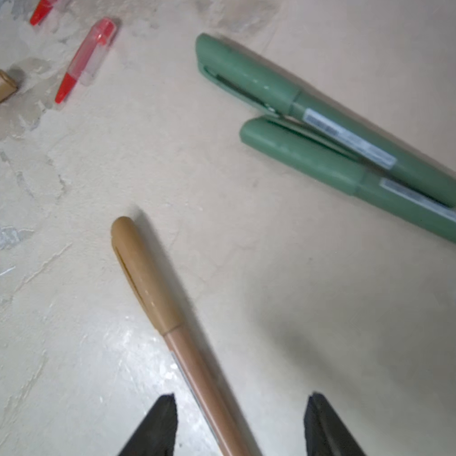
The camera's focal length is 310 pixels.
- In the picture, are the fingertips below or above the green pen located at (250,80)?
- below
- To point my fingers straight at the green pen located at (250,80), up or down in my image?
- up
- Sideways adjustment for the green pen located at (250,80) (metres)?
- 0.006 m right
